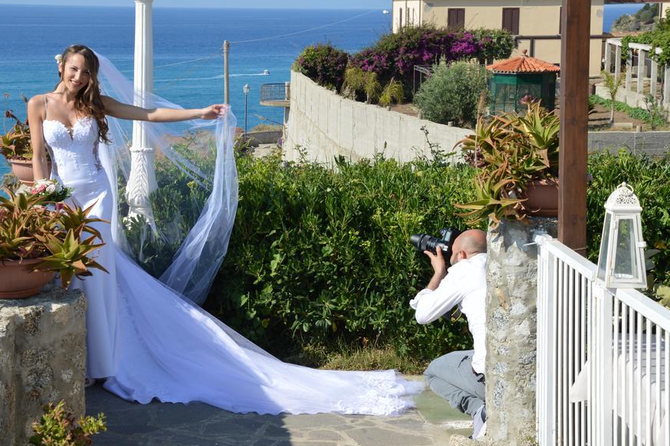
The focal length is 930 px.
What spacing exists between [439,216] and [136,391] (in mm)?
2317

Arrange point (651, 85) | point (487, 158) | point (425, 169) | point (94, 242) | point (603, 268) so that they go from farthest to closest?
point (651, 85) → point (425, 169) → point (94, 242) → point (487, 158) → point (603, 268)

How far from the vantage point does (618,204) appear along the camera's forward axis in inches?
134

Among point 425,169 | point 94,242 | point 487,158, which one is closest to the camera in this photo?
point 487,158

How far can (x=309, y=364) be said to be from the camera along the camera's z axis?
6430 millimetres

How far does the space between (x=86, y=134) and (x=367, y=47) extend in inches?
900

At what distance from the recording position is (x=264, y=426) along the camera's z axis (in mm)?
5304

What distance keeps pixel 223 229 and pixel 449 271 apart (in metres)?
1.75

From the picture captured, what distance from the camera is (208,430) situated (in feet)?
17.1

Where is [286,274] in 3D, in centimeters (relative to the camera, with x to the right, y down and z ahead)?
(-33, 35, 632)

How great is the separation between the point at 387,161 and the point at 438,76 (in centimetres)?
1432

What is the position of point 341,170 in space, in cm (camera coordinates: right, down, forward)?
(5, -40, 711)

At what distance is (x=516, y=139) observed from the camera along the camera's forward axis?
188 inches

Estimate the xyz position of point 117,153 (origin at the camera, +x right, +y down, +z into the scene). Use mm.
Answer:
(-1522, -483, 6455)

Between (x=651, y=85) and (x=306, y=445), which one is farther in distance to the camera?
(x=651, y=85)

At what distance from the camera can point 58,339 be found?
396 centimetres

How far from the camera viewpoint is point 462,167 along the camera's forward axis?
730 cm

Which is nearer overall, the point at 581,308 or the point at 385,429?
the point at 581,308

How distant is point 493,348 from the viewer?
4.72 metres

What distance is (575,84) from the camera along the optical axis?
409cm

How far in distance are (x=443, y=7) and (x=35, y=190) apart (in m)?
38.5

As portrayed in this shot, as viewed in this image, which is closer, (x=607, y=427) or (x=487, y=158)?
(x=607, y=427)

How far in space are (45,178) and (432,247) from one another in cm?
248
